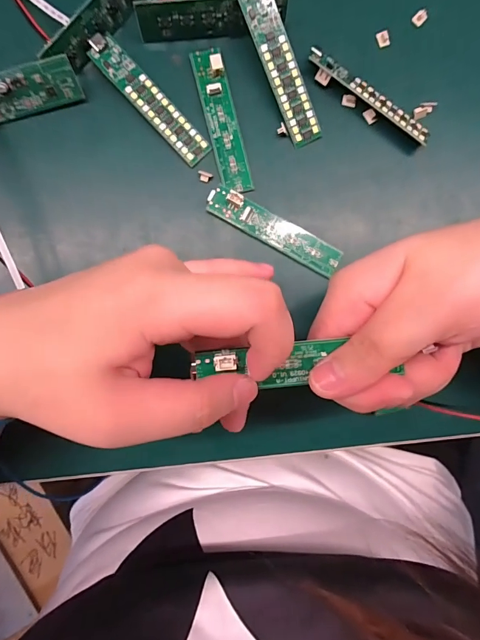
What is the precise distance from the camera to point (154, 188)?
23.0 cm

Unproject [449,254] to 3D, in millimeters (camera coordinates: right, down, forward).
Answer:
(74, -23, 137)

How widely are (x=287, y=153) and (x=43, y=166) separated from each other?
0.474 ft

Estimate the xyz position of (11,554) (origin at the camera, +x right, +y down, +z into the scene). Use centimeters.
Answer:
(-34.9, 35.8, 58.8)

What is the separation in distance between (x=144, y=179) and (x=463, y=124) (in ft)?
0.642

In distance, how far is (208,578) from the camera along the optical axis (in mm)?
171

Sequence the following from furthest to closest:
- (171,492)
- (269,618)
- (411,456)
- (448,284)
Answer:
(411,456)
(171,492)
(269,618)
(448,284)

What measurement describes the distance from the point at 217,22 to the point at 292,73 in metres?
0.051

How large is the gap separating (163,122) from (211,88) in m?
0.034

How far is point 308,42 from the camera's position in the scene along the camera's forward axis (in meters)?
0.219

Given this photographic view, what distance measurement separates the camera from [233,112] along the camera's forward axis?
22.3 centimetres

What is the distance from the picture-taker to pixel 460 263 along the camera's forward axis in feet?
0.438

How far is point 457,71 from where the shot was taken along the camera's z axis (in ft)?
0.769

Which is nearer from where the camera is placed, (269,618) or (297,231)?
(269,618)

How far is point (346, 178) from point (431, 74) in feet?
0.270

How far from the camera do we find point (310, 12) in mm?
219

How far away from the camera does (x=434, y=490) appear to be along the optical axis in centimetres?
33.8

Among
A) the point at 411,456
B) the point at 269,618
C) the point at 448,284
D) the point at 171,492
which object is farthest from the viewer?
the point at 411,456

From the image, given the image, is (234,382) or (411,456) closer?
(234,382)

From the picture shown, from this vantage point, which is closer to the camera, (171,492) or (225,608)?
(225,608)

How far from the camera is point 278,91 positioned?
8.56 inches

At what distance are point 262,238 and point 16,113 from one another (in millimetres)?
155

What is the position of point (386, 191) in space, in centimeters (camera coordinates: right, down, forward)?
(8.8, -7.7, 23.0)
